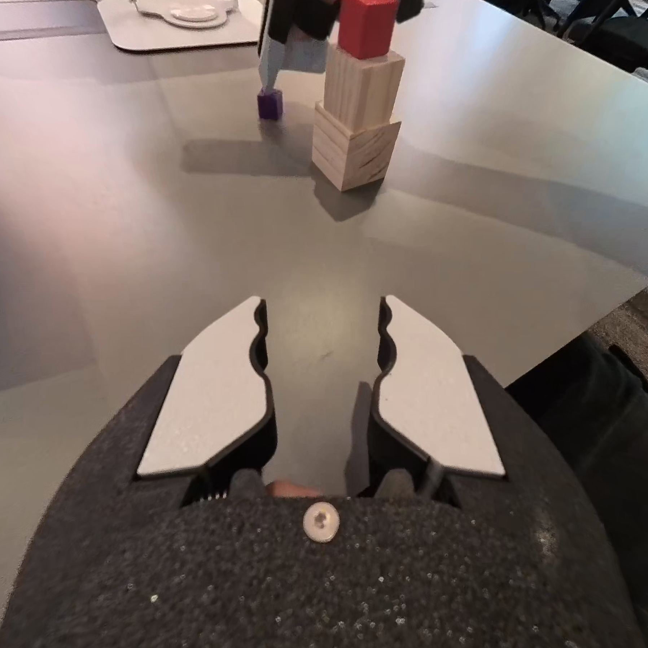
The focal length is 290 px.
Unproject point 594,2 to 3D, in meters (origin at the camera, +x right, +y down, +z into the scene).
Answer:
(1.372, -1.627, 1.436)

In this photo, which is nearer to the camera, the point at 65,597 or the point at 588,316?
the point at 65,597

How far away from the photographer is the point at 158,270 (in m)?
0.200

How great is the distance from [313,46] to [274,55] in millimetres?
35

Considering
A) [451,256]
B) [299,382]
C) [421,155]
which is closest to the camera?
[299,382]

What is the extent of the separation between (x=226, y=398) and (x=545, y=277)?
10.16 inches

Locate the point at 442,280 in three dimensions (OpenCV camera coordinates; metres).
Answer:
(0.090, -0.033, 0.218)

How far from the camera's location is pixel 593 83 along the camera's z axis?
0.424 meters

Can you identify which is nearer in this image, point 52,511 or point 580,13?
point 52,511

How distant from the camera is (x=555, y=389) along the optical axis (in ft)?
0.994

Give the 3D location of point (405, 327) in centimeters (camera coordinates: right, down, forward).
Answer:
(2.9, 0.1, 10.3)

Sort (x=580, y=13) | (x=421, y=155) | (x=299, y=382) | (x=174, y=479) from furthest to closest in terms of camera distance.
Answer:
(x=580, y=13), (x=421, y=155), (x=299, y=382), (x=174, y=479)

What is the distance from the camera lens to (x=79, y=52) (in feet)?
1.092

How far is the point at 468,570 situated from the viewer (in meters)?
0.044

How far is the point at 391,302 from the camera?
11.8 cm

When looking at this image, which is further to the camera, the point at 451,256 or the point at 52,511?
the point at 451,256

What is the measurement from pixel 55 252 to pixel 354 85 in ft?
0.760

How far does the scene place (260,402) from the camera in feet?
0.248

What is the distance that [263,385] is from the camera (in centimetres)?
8.0

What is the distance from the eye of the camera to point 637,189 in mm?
299

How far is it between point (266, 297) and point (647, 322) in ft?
5.389

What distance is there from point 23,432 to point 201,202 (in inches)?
7.21

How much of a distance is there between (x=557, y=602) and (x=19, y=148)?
401 mm
